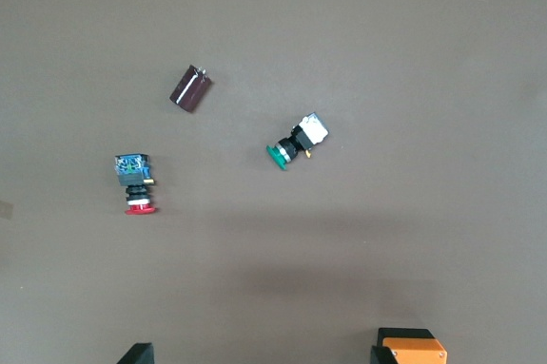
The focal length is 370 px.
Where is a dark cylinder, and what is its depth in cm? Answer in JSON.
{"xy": [190, 89], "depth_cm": 46.1}
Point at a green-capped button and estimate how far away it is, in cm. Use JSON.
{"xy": [295, 143], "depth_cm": 47.5}
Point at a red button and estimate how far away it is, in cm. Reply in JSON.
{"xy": [136, 186], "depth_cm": 48.5}
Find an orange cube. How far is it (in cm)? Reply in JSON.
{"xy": [415, 361], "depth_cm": 48.8}
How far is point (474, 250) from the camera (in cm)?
52.1
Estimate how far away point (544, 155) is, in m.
0.497
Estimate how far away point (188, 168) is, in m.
0.502
